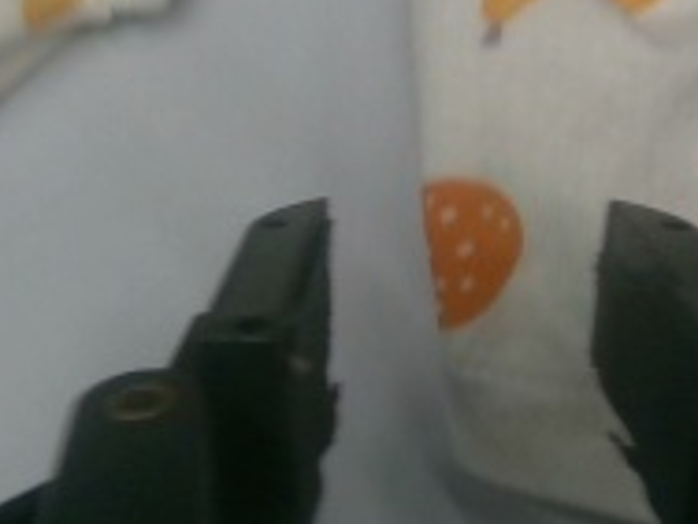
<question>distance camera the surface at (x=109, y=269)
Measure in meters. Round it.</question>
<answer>0.14</answer>
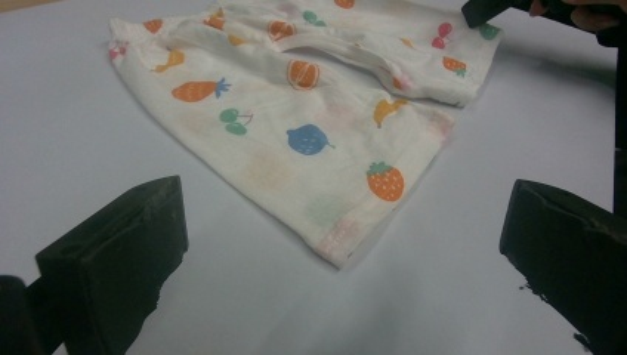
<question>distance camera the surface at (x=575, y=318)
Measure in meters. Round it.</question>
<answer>0.07</answer>
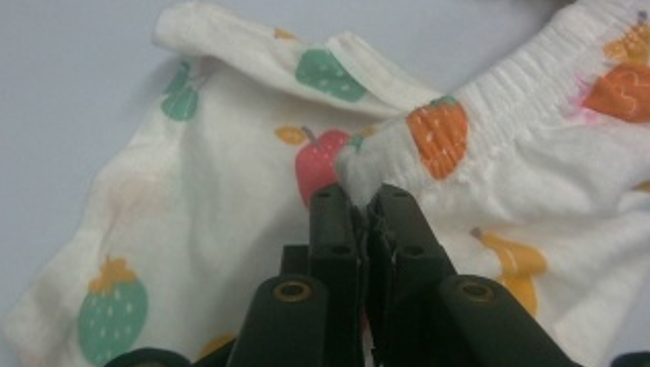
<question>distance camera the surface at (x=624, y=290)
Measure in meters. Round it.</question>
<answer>0.12</answer>
